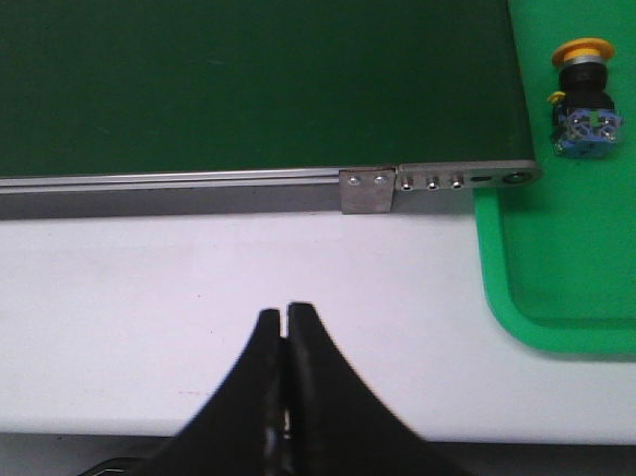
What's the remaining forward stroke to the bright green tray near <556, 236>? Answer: 22.5 cm more.
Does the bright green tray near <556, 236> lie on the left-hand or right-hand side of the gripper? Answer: Right, I think.
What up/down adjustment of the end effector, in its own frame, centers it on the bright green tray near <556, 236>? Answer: Move 7.4 cm down.
